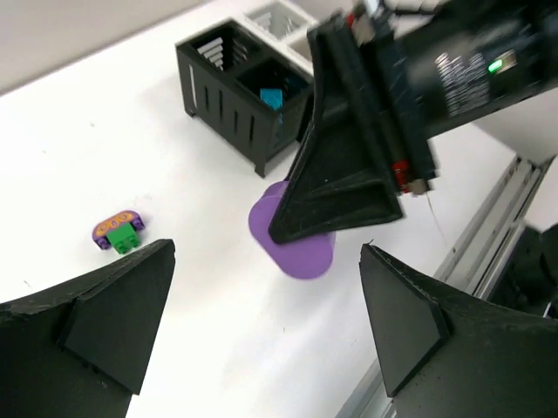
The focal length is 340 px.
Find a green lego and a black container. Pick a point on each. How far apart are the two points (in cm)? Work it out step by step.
Green lego: pixel (123, 239), depth ~ 43.2 cm
Black container: pixel (218, 96), depth ~ 47.8 cm
Gap across the image ~ 22.7 cm
Depth gap = 47.8 - 43.2 = 4.6 cm
Distance = sqrt(gap across the image**2 + depth gap**2) = sqrt(22.7**2 + 4.6**2) = 23.2 cm
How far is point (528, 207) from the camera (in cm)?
56.8
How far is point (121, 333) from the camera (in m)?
0.10
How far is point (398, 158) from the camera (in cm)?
17.4
